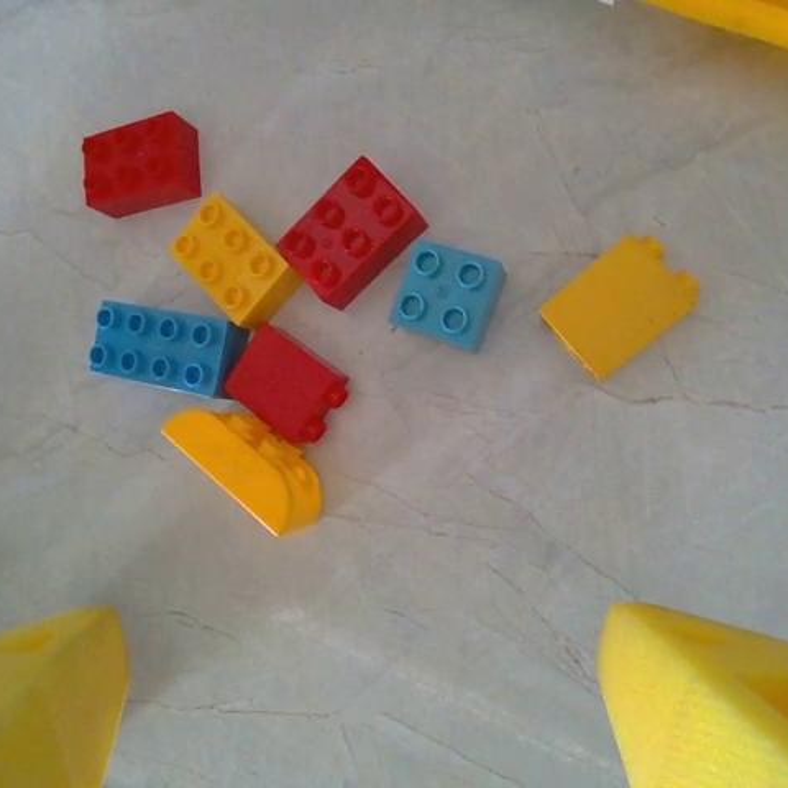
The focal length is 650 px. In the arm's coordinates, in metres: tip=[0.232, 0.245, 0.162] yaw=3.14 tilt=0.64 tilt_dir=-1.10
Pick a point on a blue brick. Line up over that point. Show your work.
Blue brick: pixel (450, 286)
Going straight down, the gripper lands at: (492, 530)
Gap right in the picture: about -0.008 m
Gap up in the picture: about 0.085 m
Picture right, in the arm's axes = (cos(yaw), sin(yaw)) = (cos(3.14), sin(3.14)) = (-1.000, 0.002)
Picture up, in the arm's axes = (-sin(yaw), cos(yaw)) = (-0.002, -1.000)
Move = gap right * picture right + gap up * picture up = -0.008 * (-1.000, 0.002) + 0.085 * (-0.002, -1.000) = (0.008, -0.085) m
Target = tip + move = (0.232, 0.245) + (0.008, -0.085) = (0.240, 0.160) m
Distance to move = sqrt(0.008^2 + (-0.085)^2) = 0.085 m
Lined up before the move (within 0.02 m)? 0.085 >= 0.02, so no
